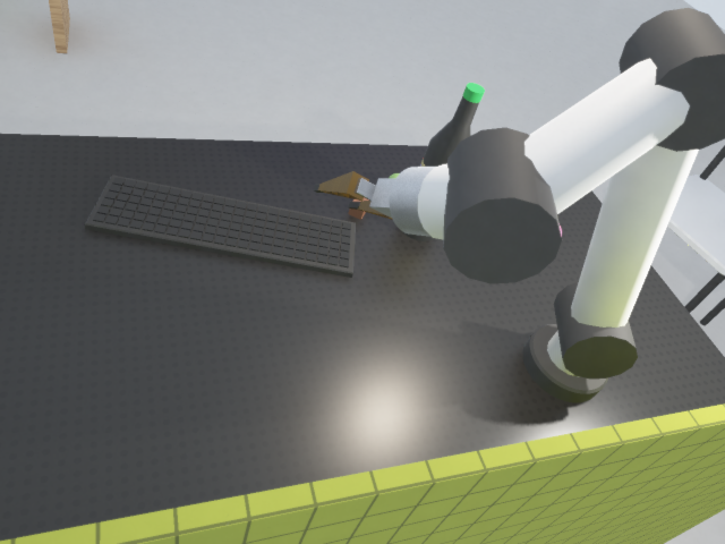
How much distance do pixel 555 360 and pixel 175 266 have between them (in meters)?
0.617

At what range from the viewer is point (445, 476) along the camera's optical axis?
48.5 cm

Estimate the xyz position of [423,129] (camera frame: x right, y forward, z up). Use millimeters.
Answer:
(304, 2888, 714)

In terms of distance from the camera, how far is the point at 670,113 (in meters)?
0.551

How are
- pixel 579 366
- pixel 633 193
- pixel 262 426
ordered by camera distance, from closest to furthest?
pixel 633 193, pixel 262 426, pixel 579 366

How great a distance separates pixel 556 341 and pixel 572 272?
277 mm

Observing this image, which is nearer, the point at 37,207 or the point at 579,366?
the point at 579,366

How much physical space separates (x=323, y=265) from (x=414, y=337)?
0.630 feet

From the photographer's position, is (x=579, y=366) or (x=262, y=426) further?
(x=579, y=366)

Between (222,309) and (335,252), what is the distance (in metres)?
0.223

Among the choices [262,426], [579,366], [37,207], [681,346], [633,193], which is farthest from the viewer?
[681,346]

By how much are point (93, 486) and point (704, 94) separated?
2.514 feet

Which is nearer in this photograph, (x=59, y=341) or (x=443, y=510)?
(x=443, y=510)

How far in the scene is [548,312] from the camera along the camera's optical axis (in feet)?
3.404

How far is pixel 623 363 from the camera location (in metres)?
0.839

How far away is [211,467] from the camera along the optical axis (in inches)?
27.80

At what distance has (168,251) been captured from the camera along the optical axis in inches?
36.41

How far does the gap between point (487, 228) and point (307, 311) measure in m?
0.461

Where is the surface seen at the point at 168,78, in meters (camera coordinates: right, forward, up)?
(-0.899, 2.663, 0.894)

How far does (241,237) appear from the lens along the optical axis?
0.960 m

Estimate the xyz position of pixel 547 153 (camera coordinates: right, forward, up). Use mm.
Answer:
(169, 526, 108)

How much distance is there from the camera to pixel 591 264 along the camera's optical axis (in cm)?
77.0

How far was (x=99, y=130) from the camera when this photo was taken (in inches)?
90.45
